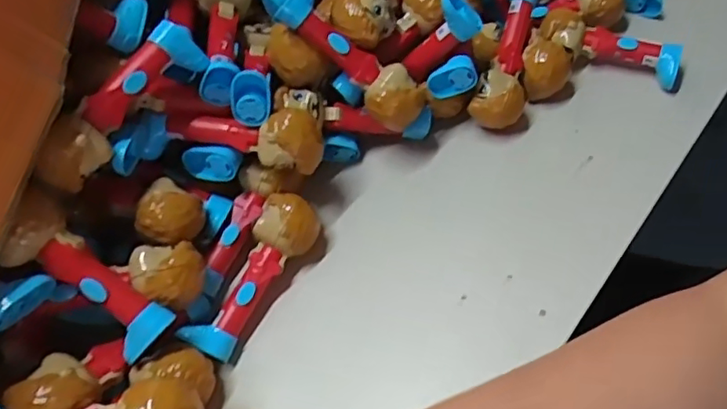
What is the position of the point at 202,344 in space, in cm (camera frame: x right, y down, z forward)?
(-10.3, 9.1, 39.9)

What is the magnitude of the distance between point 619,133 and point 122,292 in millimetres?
400

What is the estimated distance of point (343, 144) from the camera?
47.6cm

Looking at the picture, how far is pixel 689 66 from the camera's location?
493 mm

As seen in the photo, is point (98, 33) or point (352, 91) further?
point (352, 91)

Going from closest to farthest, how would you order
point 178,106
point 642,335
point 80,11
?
1. point 642,335
2. point 80,11
3. point 178,106

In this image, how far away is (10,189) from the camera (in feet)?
1.14

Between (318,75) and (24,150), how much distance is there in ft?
0.64

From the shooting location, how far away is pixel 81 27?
0.39 metres

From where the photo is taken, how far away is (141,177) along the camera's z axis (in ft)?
1.44

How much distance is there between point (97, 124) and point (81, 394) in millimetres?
158

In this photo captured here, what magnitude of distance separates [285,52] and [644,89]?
0.30 m

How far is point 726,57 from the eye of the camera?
1.636ft

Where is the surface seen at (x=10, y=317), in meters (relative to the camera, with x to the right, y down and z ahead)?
(-0.192, 0.063, 0.352)

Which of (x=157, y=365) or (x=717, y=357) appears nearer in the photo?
(x=717, y=357)

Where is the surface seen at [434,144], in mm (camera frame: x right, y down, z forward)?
(61, -51, 494)

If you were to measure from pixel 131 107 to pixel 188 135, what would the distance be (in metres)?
0.05

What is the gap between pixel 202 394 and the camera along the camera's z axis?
14.38 inches

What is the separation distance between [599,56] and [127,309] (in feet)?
1.37

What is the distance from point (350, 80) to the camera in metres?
0.45

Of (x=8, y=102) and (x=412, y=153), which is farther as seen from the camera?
(x=412, y=153)

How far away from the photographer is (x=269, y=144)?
418mm

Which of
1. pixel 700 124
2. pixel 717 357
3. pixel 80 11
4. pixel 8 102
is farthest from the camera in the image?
pixel 700 124
